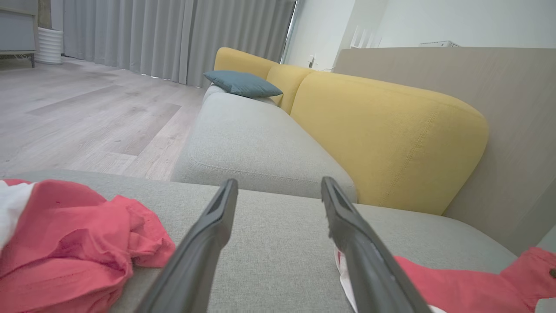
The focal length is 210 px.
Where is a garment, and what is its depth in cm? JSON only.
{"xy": [81, 234], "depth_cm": 16.5}
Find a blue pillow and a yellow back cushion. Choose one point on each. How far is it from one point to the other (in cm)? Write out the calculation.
Blue pillow: pixel (242, 84), depth ≈ 154.2 cm
Yellow back cushion: pixel (400, 133), depth ≈ 62.7 cm
Offset across the image ≈ 80.2 cm
Depth offset = 154.2 - 62.7 = 91.5 cm
Straight-line distance = √(offset across the image² + depth offset²) = √(80.2² + 91.5²) = 121.7 cm
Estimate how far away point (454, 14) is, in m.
1.074
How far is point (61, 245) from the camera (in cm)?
15.4
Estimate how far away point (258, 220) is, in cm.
33.0
